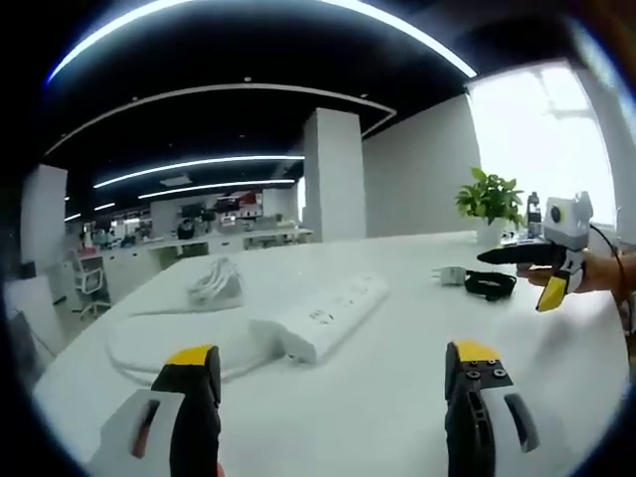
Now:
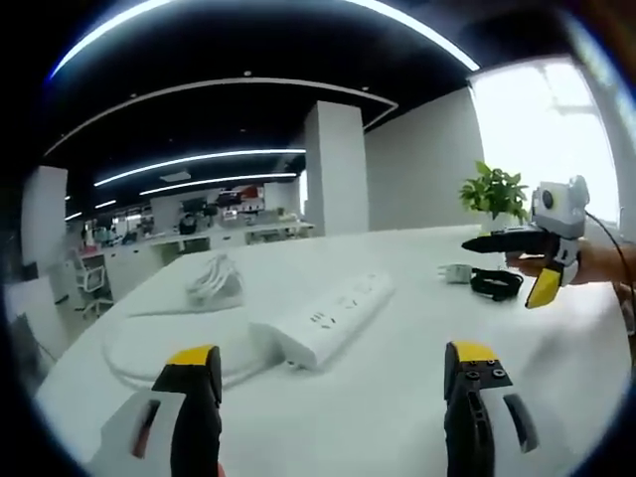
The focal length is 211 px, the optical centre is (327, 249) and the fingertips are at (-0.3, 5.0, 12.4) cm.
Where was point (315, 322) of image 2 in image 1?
[314, 319]
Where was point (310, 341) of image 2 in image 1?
[310, 336]
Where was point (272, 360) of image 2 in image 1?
[273, 354]
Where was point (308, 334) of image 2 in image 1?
[308, 329]
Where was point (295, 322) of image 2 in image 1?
[295, 318]
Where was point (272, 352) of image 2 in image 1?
[273, 347]
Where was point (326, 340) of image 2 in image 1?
[325, 335]
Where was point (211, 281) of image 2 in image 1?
[212, 282]
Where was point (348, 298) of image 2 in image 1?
[345, 298]
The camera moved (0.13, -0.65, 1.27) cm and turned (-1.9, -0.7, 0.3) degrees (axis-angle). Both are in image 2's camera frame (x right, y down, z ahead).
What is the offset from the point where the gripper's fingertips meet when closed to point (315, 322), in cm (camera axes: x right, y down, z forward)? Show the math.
Same point in image 1: (314, 319)
Lens distortion: small
Corrected for the turn = (314, 319) rotated by (1.9, 0.7, -0.3) degrees = (317, 311)
Disparity in y = 311 - 322 = -11 px
Pixels from centre = 311 - 249 = 62 px
Depth = (focal length * move down - pixels from centre * move ahead) / disparity = (211 * (-0.65) - 62 * 1.27) / (-11) = (-137.15 - 78.74) / (-11) = -215.89 / (-11) = 19.6 cm
Right of the camera ~ -1.2 cm
Down from the camera ~ 7.1 cm
From the fingertips = (right, down, depth) - fingertips = (-1.2, 7.1, 19.6) - (-0.3, 5.0, 12.4) = (-0.9, 2.1, 7.2) cm
Between the fingers? no
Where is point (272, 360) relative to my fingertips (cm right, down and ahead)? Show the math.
Same point in image 1: (273, 354)
Lens distortion: significant, but it mostly cancels in the depth
Corrected for the turn = (273, 354) rotated by (1.9, 0.7, -0.3) degrees = (277, 345)
Disparity in y = 345 - 360 = -15 px
Pixels from centre = 345 - 249 = 96 px
Depth = (focal length * move down - pixels from centre * move ahead) / disparity = (211 * (-0.65) - 96 * 1.27) / (-15) = (-137.15 - 121.92) / (-15) = -259.07 / (-15) = 17.3 cm
Right of the camera ~ -5.1 cm
Down from the camera ~ 10.4 cm
From the fingertips = (right, down, depth) - fingertips = (-5.1, 10.4, 17.3) - (-0.3, 5.0, 12.4) = (-4.8, 5.4, 4.9) cm
Between the fingers? no
